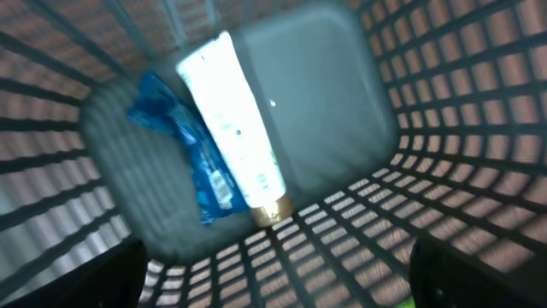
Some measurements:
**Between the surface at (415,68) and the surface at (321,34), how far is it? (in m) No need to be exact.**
0.12 m

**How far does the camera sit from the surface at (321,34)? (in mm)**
358 mm

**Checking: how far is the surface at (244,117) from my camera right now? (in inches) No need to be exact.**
12 in

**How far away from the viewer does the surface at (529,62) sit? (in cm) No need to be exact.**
21 cm

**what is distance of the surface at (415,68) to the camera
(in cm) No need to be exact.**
31 cm

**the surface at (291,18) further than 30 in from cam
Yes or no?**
no

